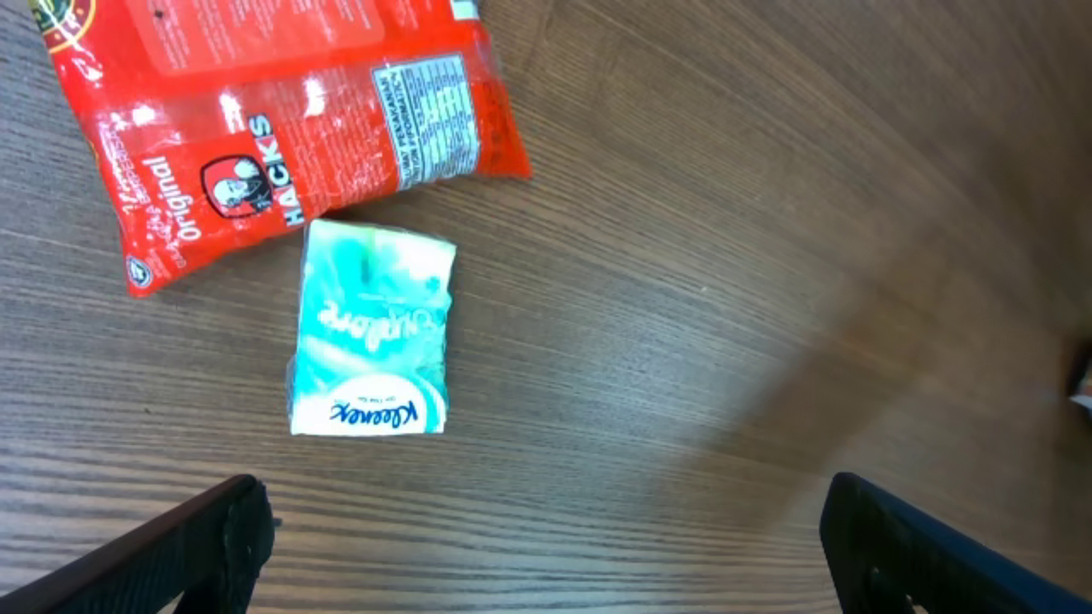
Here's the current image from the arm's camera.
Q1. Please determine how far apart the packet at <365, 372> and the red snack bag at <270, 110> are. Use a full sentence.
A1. The straight-line distance between the packet at <365, 372> and the red snack bag at <270, 110> is 0.086 m.

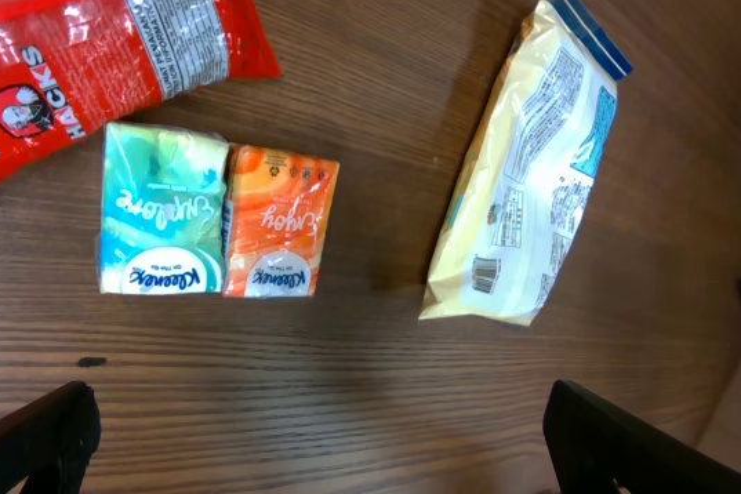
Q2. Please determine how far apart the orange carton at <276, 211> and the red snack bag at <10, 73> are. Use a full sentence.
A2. The straight-line distance between the orange carton at <276, 211> and the red snack bag at <10, 73> is 0.115 m.

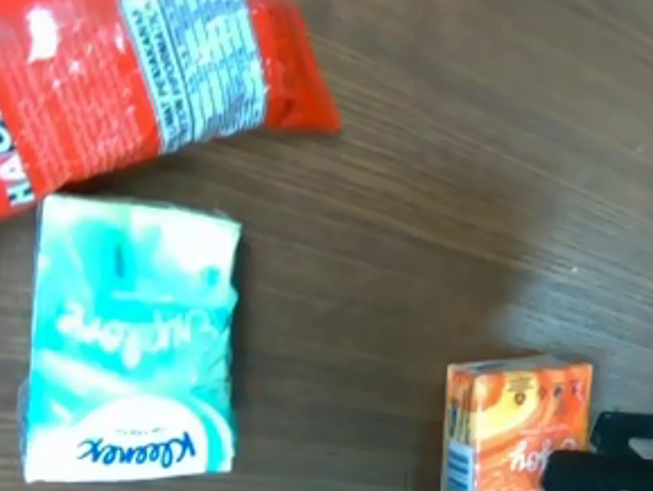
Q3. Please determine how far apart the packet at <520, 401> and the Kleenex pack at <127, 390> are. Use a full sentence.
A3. The straight-line distance between the packet at <520, 401> and the Kleenex pack at <127, 390> is 0.136 m.

